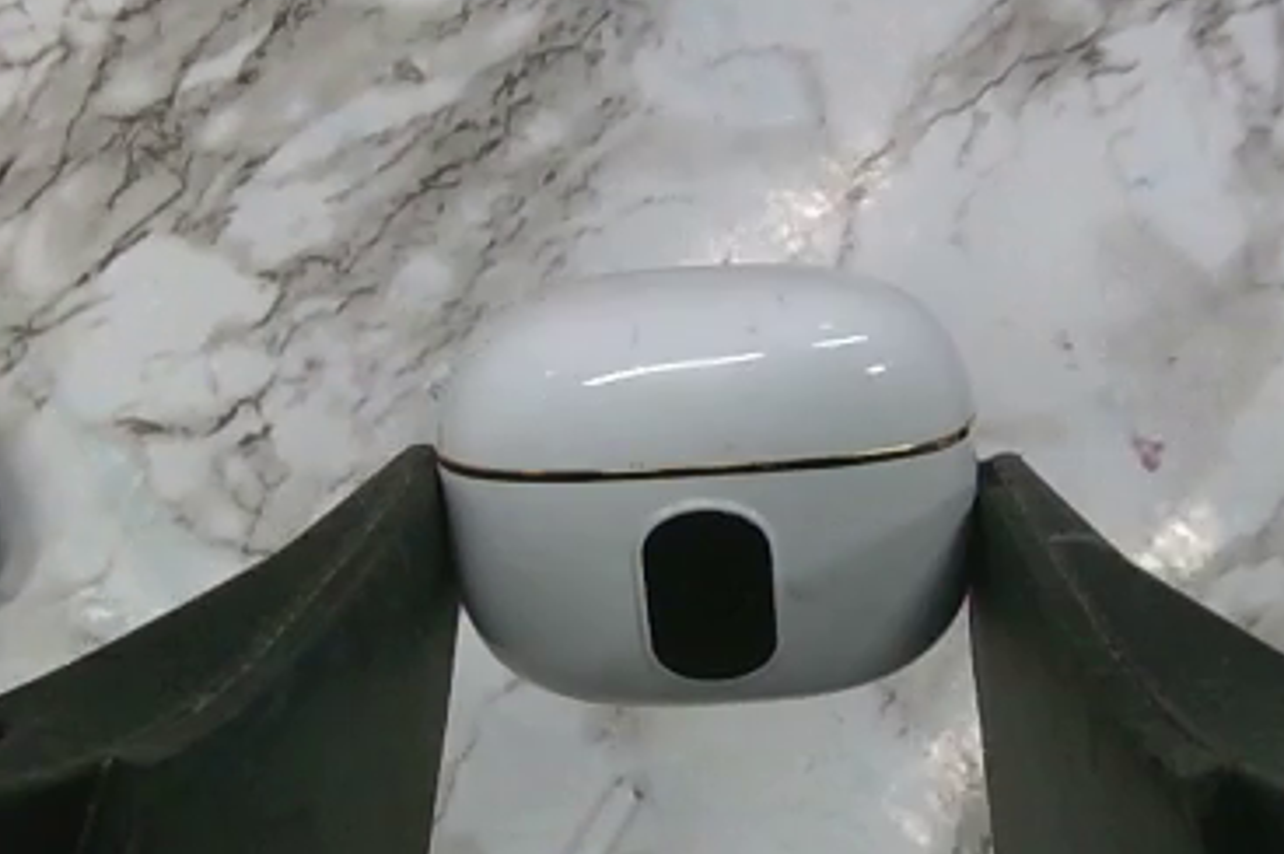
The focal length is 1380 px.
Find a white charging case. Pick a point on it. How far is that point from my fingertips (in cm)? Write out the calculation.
Where the fingertips would meet: at (720, 491), depth ≈ 14.9 cm
White charging case: at (711, 467), depth ≈ 12.7 cm
Forward = object depth - fingertip depth = 12.7 - 14.9 = -2.2 cm
Right of the fingertips ≈ 0.0 cm
Down from the fingertips ≈ -0.5 cm
Total distance = sqrt(forward^2 + right^2 + down^2) = sqrt((-2.2)^2 + 0.0^2 + (-0.5)^2) = 2.3 cm
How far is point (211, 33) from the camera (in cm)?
29.1
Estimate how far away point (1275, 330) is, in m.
0.321
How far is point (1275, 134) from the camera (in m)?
0.335
